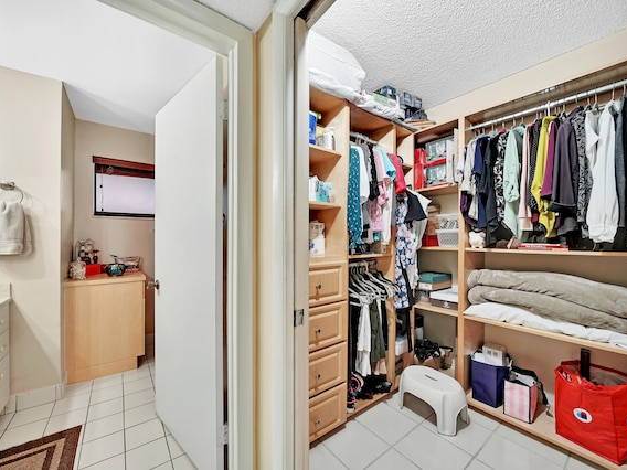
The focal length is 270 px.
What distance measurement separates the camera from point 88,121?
2.52m

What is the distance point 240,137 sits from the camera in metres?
1.05

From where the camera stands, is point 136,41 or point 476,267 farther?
point 476,267

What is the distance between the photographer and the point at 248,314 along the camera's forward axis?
43.1 inches

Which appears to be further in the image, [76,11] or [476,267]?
[476,267]

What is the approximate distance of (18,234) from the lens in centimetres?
163

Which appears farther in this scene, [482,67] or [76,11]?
[482,67]

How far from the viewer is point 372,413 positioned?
1945 mm

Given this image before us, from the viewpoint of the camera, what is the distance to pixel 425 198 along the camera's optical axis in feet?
8.30

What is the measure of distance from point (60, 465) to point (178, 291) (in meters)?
1.12

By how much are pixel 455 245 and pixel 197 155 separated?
2.00 m

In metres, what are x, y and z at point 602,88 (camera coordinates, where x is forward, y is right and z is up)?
(1.64, 1.66, 0.85)

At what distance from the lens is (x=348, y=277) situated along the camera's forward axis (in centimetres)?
183

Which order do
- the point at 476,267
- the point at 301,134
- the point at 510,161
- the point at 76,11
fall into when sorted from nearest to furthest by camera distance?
the point at 301,134
the point at 76,11
the point at 510,161
the point at 476,267

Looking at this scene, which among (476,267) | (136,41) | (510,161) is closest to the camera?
(136,41)

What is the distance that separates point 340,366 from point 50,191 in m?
2.41

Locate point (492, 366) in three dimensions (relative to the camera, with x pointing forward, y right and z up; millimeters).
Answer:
(1958, 1254, -931)

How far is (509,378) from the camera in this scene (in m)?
1.96

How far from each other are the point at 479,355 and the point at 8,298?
3.36 metres

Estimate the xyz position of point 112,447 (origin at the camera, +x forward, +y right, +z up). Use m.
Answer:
(1.50, -1.20, -1.26)

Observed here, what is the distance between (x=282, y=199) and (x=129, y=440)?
1820 millimetres

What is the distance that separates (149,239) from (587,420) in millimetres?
3801

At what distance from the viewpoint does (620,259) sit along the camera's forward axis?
1726 mm
